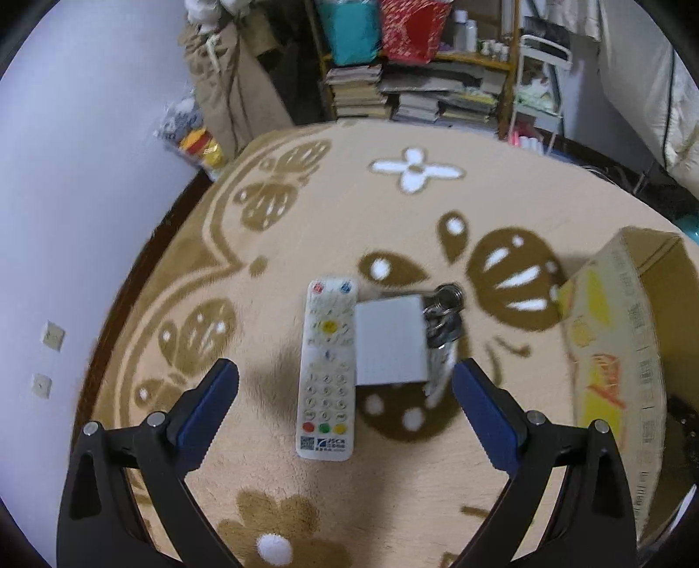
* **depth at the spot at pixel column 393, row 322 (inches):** 8
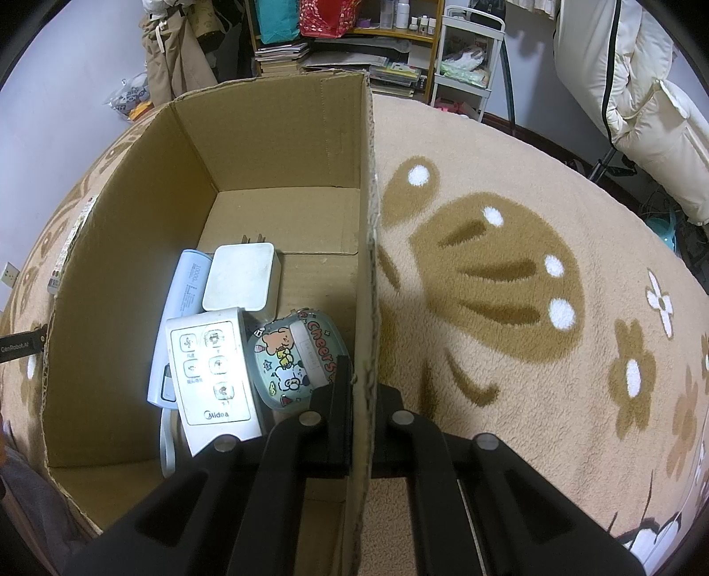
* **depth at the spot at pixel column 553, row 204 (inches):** 9
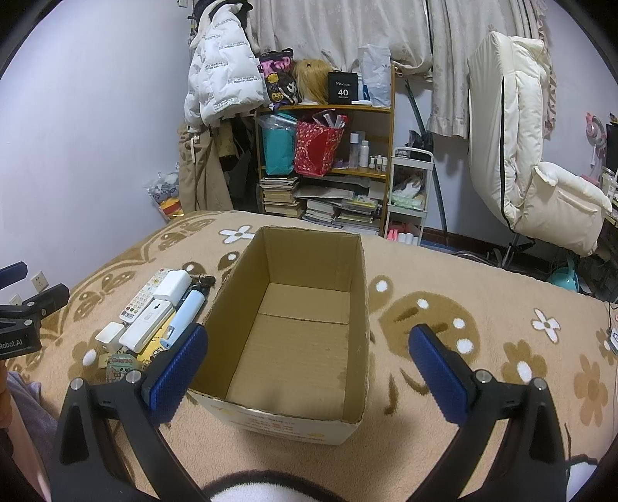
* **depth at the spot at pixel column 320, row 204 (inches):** 50
